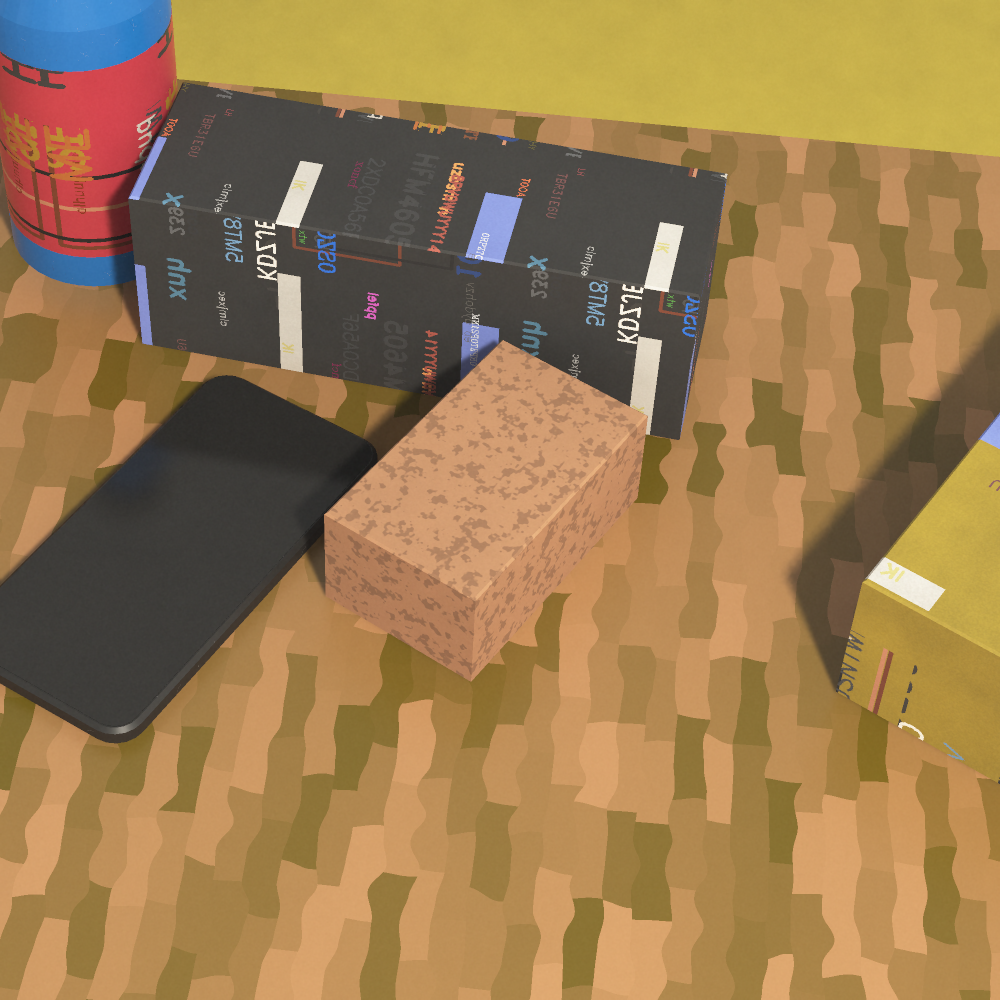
### distance from camera to the phone seen at (171, 556)?
Roughly 82.1 centimetres.

### need distance the spot at pixel (426, 589) to the phone seen at (171, 556)
Roughly 9.7 centimetres.

### The box seen at (419, 250) is how far from the camera?
Roughly 83.4 centimetres.

### Guess how far the spot at pixel (512, 419) is from the lens.
Roughly 82.1 centimetres.

